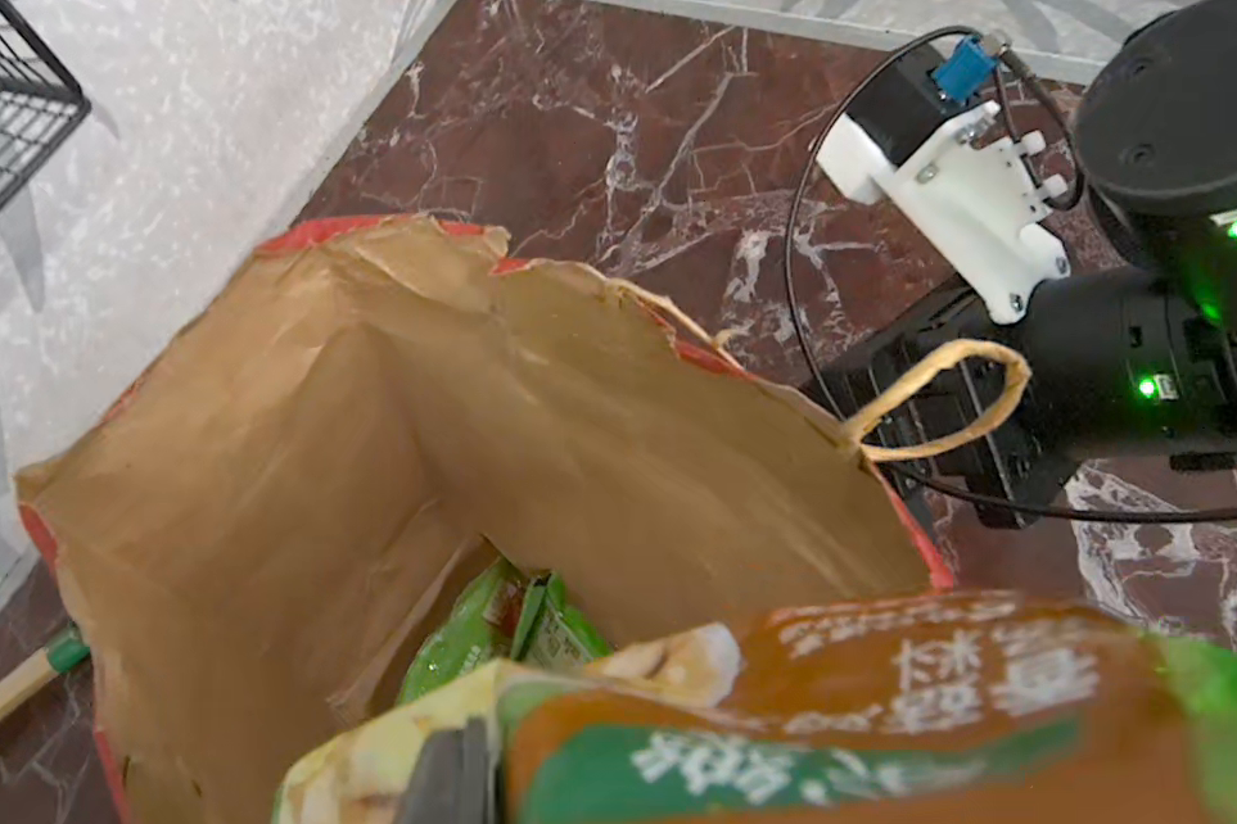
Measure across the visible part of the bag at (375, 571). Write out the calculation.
Physical span: about 17.5 cm
Edges: (107, 757), (710, 341)
Span in the image = sqrt((710 - 107)^2 + (757 - 341)^2) = 733 px
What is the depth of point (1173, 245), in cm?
20.4
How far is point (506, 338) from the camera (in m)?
0.299
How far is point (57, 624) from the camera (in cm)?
52.3
